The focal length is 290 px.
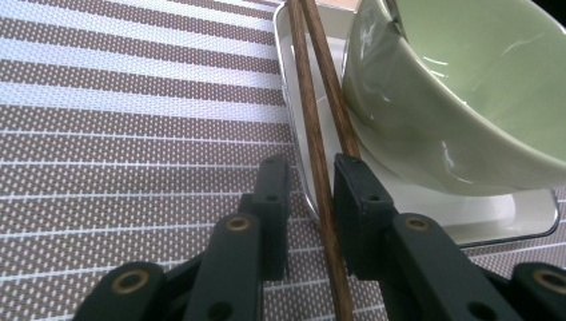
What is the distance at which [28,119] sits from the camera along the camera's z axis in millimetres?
109

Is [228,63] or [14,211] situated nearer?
[14,211]

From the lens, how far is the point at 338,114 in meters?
0.125

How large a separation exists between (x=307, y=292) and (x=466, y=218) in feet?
0.320

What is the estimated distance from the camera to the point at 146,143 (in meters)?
0.119

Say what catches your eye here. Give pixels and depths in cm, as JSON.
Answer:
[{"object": "white square plate", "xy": [467, 207], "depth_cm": 15.4}]

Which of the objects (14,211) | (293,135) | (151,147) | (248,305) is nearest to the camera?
(248,305)

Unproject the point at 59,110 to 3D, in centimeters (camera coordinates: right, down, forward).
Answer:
(-8.9, -2.0, 11.5)

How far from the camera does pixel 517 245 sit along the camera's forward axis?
15.8cm

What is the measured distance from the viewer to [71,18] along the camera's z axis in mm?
137

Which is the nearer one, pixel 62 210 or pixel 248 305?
pixel 248 305

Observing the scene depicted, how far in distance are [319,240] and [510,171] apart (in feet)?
0.237

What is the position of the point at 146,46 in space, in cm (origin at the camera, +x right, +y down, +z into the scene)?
(-6.8, -5.7, 14.3)

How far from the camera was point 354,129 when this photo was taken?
13.9cm

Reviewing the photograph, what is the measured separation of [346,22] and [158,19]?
0.116m

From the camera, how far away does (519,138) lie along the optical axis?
0.148 meters

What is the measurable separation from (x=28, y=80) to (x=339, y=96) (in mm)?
129

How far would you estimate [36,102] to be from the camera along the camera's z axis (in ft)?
0.372
